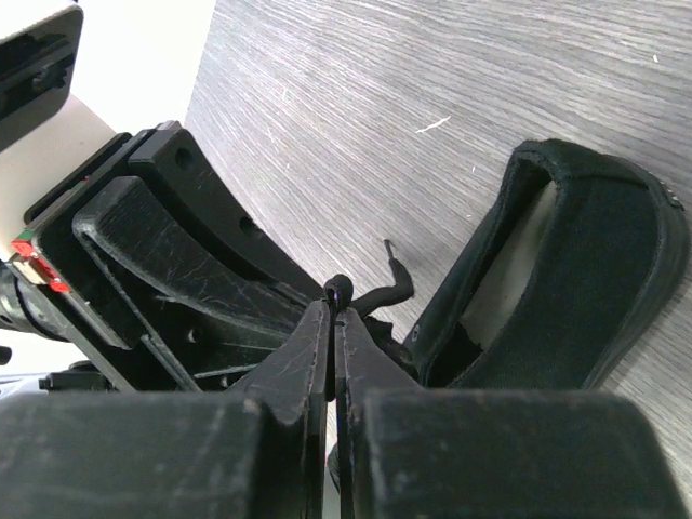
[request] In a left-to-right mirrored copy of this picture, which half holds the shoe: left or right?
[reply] left
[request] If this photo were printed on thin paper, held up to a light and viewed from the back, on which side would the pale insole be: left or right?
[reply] left
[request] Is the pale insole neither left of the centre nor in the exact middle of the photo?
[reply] yes
